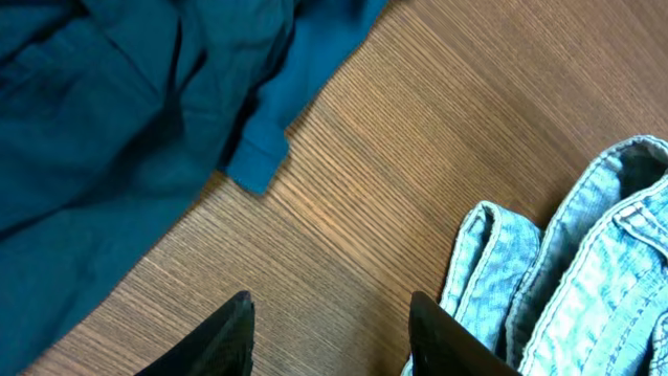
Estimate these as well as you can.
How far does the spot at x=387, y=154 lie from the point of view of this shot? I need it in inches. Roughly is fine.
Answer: ~7 in
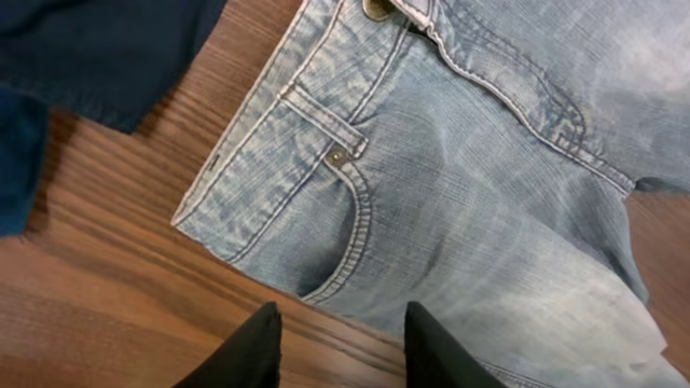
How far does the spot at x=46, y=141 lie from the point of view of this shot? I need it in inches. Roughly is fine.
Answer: ~7 in
